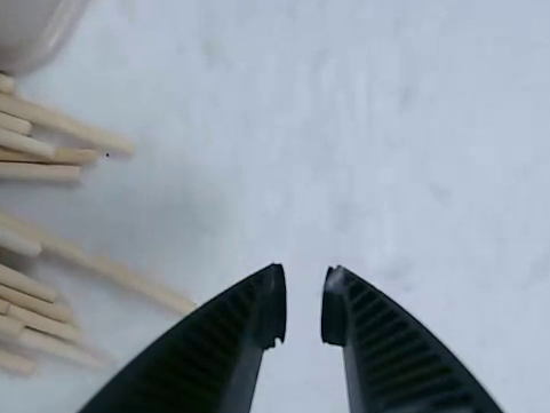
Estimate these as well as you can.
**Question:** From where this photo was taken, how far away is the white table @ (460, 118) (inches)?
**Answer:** 7.2 in

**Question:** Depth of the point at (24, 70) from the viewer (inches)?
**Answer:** 6.8 in

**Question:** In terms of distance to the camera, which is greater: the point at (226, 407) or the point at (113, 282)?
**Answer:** The point at (113, 282)

